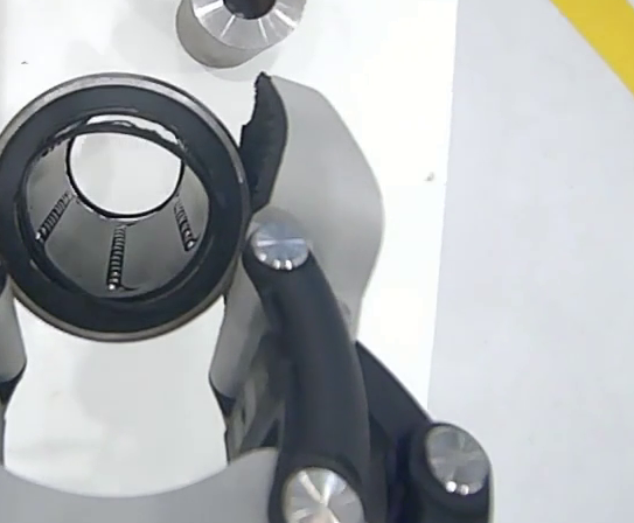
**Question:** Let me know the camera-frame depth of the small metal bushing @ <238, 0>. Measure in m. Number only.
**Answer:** 0.168

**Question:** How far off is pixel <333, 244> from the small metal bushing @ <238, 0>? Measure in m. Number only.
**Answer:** 0.114

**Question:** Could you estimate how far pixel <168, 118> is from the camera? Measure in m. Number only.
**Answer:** 0.094

